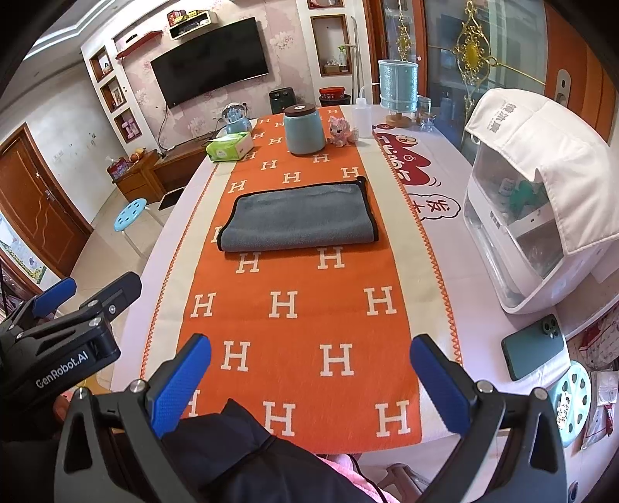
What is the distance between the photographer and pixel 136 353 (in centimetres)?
34.2

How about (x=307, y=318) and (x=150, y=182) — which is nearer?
(x=307, y=318)

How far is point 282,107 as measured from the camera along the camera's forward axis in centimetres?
171.0

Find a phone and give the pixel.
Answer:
(534, 346)

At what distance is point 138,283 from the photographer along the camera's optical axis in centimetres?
12.7

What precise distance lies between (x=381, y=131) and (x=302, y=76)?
5.366 ft

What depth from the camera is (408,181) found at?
1.654ft

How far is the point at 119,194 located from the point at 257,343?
3870 millimetres

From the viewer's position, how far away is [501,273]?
307mm

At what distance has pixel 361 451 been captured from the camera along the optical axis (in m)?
0.223

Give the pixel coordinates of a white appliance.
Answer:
[534, 209]

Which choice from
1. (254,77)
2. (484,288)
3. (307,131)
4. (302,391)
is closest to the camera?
(302,391)

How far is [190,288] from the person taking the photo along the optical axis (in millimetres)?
414

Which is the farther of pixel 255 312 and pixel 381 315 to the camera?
pixel 255 312

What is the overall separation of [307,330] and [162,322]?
28.0 cm

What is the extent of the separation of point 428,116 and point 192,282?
887mm

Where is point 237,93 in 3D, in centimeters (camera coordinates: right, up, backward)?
(-70.9, 166.5, -175.3)

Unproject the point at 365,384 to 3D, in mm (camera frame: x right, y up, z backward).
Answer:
(71, -154, -277)

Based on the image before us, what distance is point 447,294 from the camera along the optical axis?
32.9 cm
